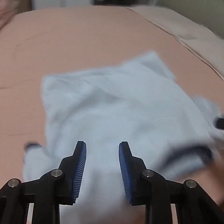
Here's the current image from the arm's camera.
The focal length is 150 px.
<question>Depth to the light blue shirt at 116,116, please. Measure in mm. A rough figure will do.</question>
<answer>Its depth is about 244 mm.</answer>
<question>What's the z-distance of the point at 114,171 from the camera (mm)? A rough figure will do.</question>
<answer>Depth: 189 mm.</answer>
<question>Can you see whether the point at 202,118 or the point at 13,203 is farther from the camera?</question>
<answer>The point at 202,118 is further.</answer>
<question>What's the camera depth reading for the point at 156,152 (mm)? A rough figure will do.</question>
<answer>Roughly 212 mm.</answer>
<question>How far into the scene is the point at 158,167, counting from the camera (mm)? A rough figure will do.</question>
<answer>Maybe 197 mm.</answer>
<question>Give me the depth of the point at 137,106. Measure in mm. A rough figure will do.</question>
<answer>That's 262 mm.</answer>
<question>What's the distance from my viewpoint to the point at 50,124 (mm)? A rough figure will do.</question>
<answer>Roughly 222 mm from the viewpoint.</answer>
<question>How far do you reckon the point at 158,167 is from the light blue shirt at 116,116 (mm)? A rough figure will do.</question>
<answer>Approximately 108 mm.</answer>
